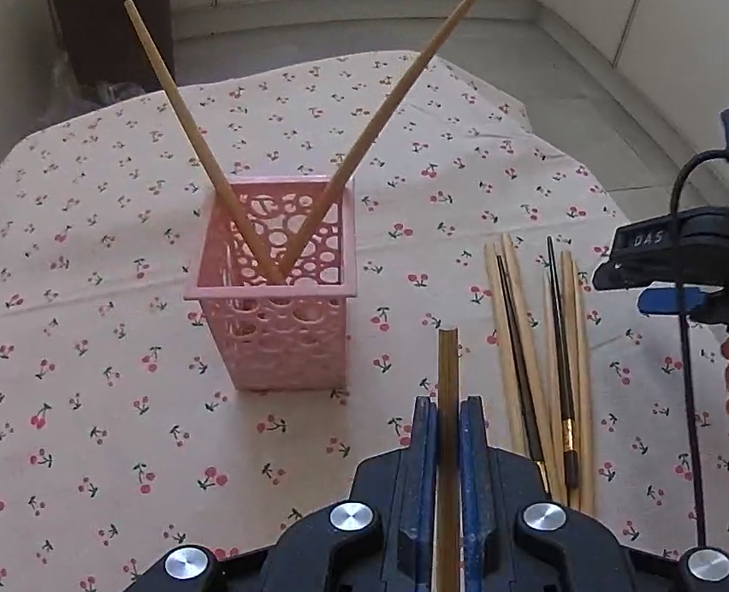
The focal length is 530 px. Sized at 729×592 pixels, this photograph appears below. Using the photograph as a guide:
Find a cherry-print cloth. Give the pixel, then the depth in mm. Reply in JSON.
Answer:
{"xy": [68, 411], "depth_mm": 289}

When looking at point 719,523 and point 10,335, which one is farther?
point 10,335

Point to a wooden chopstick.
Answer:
(448, 565)

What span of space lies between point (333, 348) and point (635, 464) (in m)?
0.19

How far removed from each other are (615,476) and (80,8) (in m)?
1.00

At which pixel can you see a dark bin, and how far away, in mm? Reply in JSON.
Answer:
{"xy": [110, 9], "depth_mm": 740}

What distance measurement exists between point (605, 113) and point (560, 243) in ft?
2.58

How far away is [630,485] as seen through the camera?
10.52 inches

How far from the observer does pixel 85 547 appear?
239 mm

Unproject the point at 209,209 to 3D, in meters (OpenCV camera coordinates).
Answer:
(-0.079, -0.042, 0.254)

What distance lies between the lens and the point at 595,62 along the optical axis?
104.7cm

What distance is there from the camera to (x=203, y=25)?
1084mm

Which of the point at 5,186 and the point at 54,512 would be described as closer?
the point at 54,512

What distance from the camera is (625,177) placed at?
2.809ft

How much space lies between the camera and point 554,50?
1.15 metres

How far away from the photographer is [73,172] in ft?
1.38

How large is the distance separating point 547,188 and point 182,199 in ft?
0.99

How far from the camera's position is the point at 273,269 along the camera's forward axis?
273mm

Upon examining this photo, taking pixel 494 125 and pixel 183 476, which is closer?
pixel 183 476

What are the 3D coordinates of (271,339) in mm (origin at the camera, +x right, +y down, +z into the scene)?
(-46, 21, 255)

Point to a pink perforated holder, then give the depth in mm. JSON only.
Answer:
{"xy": [281, 317], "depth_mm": 239}
